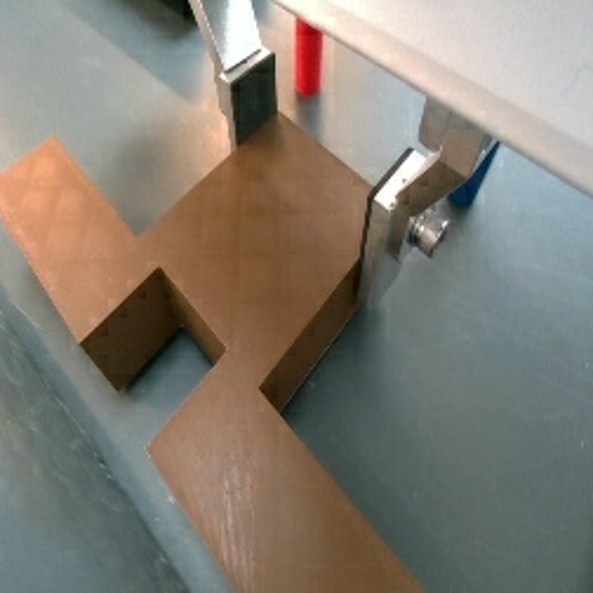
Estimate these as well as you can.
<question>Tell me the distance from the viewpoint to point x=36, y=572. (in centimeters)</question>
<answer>In this image, the depth of point x=36, y=572 is roughly 9.5 cm.</answer>
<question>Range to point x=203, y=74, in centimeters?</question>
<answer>Measured from the camera, point x=203, y=74 is 21.7 cm away.</answer>
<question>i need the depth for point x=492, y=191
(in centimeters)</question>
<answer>Looking through the camera, point x=492, y=191 is about 18.2 cm away.</answer>
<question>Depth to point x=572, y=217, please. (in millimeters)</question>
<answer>Point x=572, y=217 lies at roughly 176 mm from the camera.</answer>
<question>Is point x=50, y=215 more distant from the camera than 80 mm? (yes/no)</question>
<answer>Yes</answer>
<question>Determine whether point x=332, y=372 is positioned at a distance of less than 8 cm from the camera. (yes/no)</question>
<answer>No</answer>
